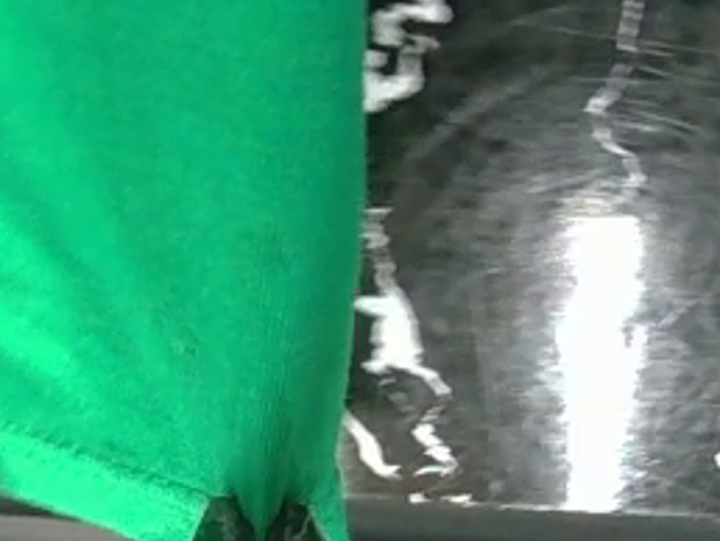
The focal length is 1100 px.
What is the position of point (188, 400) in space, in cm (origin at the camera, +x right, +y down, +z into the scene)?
(-2.3, 1.8, 14.6)

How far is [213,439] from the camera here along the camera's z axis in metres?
0.147

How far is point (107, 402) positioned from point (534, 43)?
75 millimetres

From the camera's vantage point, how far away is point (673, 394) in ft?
0.498

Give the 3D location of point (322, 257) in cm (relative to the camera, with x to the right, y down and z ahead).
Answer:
(-0.5, -0.1, 13.5)

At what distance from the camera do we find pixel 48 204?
13.3 cm

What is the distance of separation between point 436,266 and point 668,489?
0.055m

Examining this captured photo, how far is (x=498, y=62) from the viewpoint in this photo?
12.2cm

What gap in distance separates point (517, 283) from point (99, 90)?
0.188 ft

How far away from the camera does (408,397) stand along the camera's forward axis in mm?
160

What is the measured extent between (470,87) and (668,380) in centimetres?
5.3

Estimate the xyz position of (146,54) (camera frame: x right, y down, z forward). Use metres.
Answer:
(-0.023, -0.023, 0.120)

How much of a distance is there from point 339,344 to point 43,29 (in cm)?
5.4

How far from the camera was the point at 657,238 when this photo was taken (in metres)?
0.135

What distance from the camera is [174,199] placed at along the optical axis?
13.0cm

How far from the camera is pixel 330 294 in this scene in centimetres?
13.9

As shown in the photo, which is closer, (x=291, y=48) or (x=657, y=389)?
(x=291, y=48)

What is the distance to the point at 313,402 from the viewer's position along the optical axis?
0.145 m
